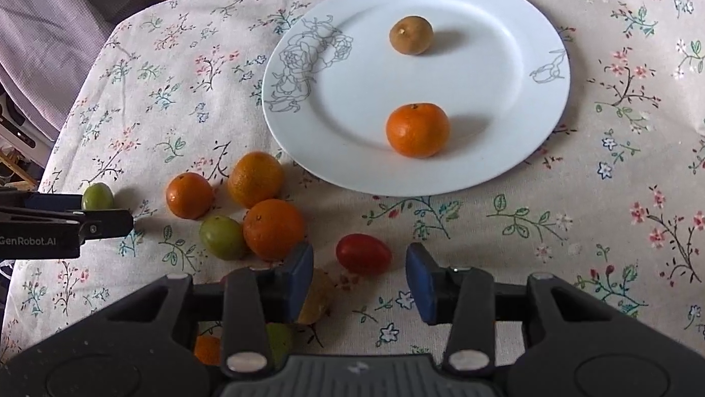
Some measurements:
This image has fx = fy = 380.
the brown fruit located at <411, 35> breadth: 2.9 cm
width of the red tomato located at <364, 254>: 2.8 cm
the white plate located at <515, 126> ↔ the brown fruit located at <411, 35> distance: 8.8 cm
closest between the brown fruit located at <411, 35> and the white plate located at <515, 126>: the white plate
